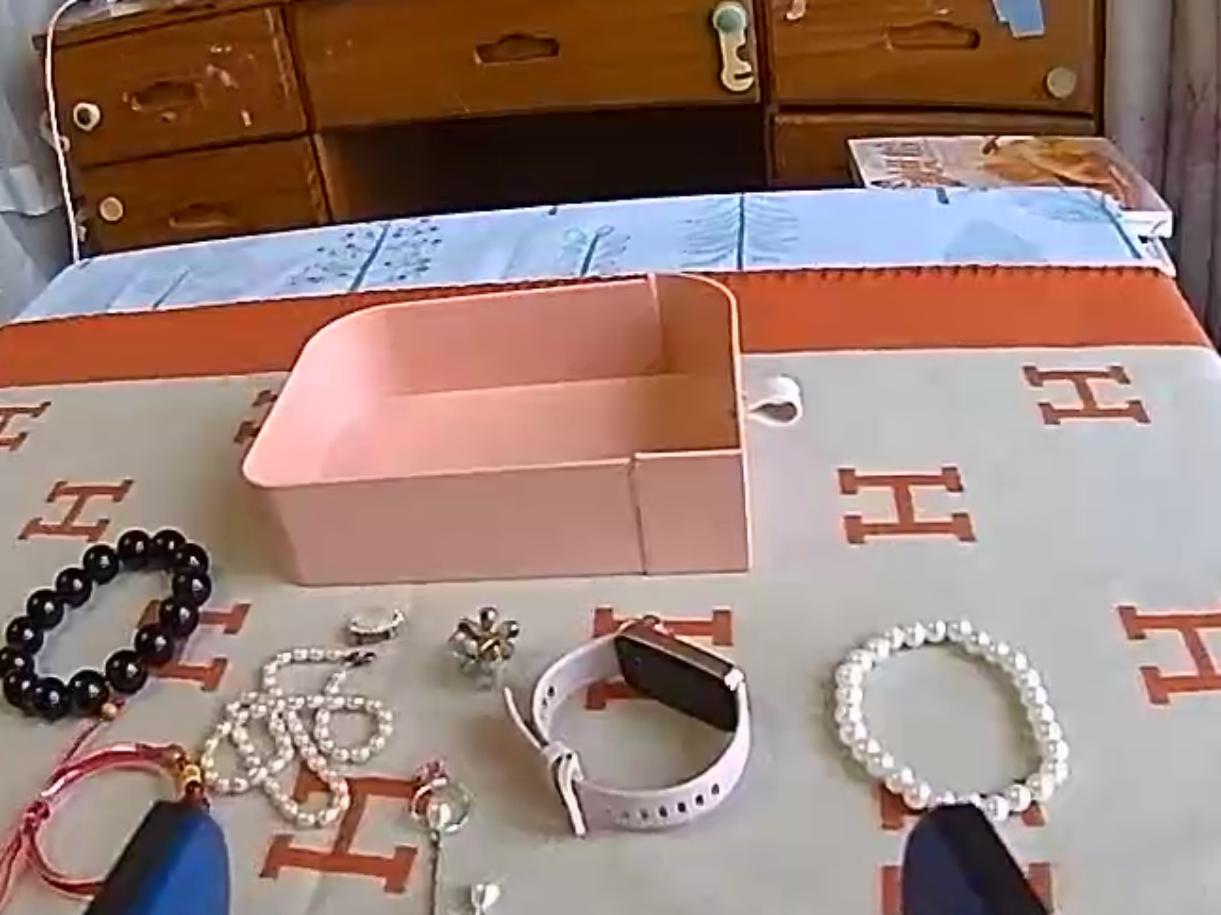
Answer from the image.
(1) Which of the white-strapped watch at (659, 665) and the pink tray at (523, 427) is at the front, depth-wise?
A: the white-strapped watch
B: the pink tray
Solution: A
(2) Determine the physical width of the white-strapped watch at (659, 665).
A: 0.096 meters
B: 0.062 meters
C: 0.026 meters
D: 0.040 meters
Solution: B
